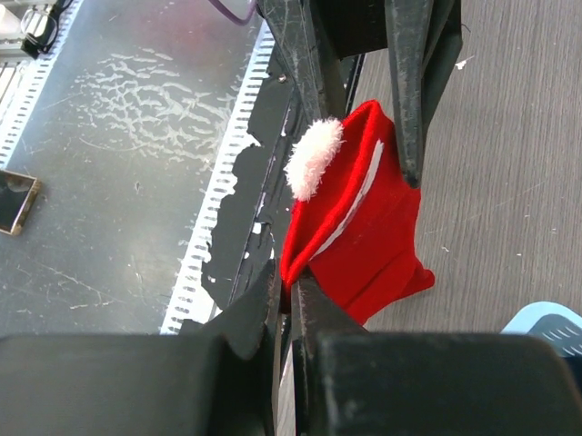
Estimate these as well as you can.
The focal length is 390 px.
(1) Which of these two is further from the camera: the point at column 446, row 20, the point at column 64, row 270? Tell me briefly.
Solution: The farther one is the point at column 64, row 270.
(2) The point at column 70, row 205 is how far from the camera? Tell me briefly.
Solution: Maybe 19.5 in.
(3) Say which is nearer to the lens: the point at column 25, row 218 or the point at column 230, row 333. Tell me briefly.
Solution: Looks like the point at column 230, row 333.
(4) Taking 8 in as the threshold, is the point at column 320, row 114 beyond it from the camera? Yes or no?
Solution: no
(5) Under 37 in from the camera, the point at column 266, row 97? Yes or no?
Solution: yes
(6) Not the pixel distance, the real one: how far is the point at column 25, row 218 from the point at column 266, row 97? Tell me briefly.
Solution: 13.9 in or so.
